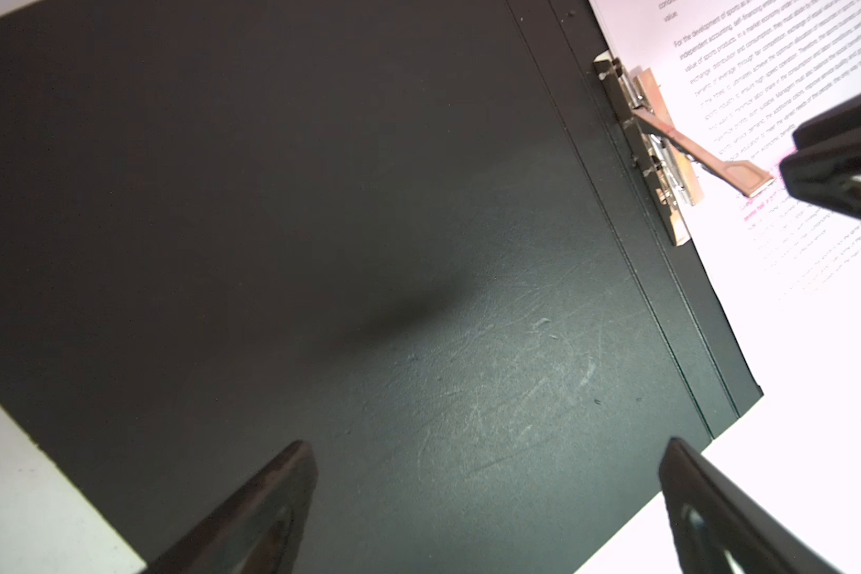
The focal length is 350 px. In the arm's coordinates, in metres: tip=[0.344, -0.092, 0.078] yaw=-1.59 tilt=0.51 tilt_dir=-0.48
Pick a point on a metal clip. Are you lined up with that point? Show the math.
Metal clip: at (651, 151)
Spot straight below the gripper: (441, 382)
Offset right in the picture: about 0.106 m
Offset up in the picture: about 0.103 m
Picture right, in the arm's axes = (cos(yaw), sin(yaw)) = (cos(-1.59), sin(-1.59)) = (-0.019, -1.000)
Picture up, in the arm's axes = (-sin(yaw), cos(yaw)) = (1.000, -0.019)
Move = offset right * picture right + offset up * picture up = 0.106 * (-0.019, -1.000) + 0.103 * (1.000, -0.019) = (0.101, -0.108) m
Target = tip + move = (0.344, -0.092) + (0.101, -0.108) = (0.445, -0.200) m
Distance to move = sqrt(0.101^2 + (-0.108)^2) = 0.148 m
Lined up (within 0.02 m)? 0.148 >= 0.02, so no
